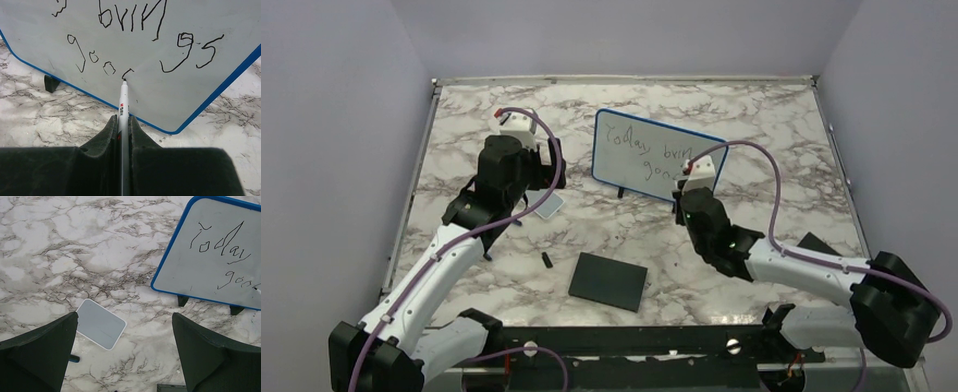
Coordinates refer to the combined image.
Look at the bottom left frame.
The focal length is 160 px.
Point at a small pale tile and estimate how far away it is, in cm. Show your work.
Pixel: (100, 329)
Endpoints: (76, 310), (119, 337)
Apparent size = sqrt((119 - 76)**2 + (337 - 310)**2) = 51 px
Real size ~ 10.2 cm
Depth = focal length * real size / apparent size = 160 * 10.2 / 51 = 32.0 cm
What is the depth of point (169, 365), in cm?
34.2
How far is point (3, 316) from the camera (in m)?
0.321
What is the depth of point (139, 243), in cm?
41.4
